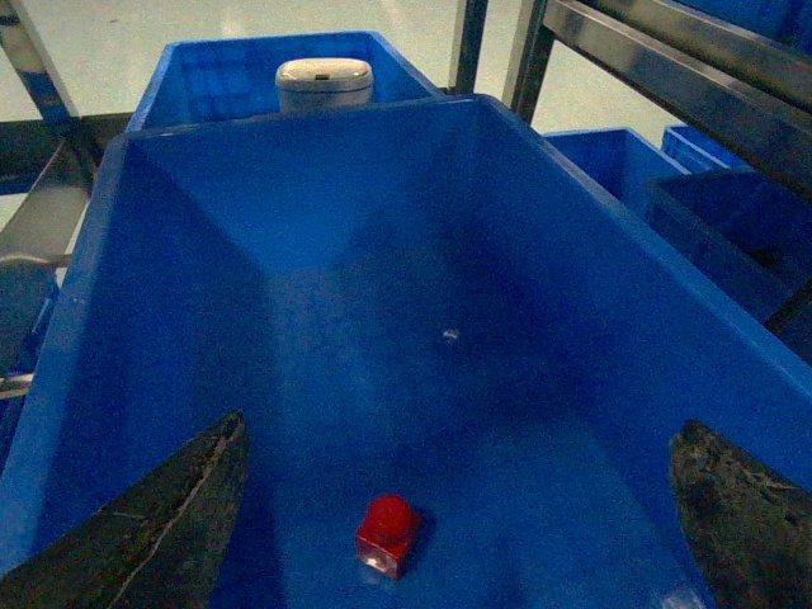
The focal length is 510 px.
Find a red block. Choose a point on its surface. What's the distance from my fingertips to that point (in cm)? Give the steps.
Where the fingertips would meet: pixel (460, 428), depth ≈ 10.1 cm
Red block: pixel (387, 537), depth ≈ 29.9 cm
Ahead = object depth - fingertip depth = 29.9 - 10.1 = 19.8 cm
Right of the fingertips ≈ -2.6 cm
Down from the fingertips ≈ 11.0 cm
Straight-line distance = √(ahead² + right² + down²) = √(19.8² + (-2.6)² + 11.0²) = 22.8 cm
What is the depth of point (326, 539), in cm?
34.6
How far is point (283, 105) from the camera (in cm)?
70.4
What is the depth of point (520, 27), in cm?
84.3
